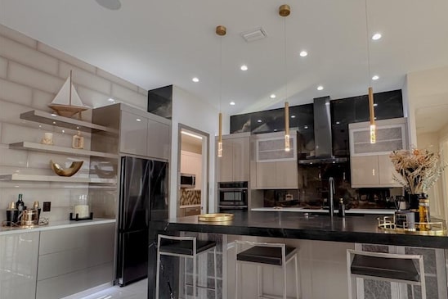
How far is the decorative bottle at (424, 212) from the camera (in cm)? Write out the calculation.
Opposite edges: (423, 193), (424, 230)
True size ≈ 26.8 cm
Apparent size = √((424 - 423)² + (230 - 193)²) = 37 px
Focal length ≈ 250 px
Depth = focal length · true size / apparent size = 250 · 26.8 / 37 = 181.1 cm
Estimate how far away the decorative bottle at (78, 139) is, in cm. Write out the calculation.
Opposite edges: (77, 131), (77, 148)
True size ≈ 23.9 cm
Apparent size = 148 - 131 = 17 px
Depth = focal length · true size / apparent size = 250 · 23.9 / 17 = 351.5 cm
